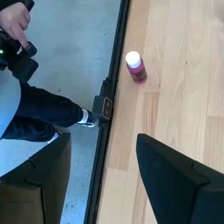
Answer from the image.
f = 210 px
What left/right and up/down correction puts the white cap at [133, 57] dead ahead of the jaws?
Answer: right: 7.8 centimeters, then up: 0.5 centimeters
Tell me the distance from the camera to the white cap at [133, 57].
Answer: 39.8 centimeters
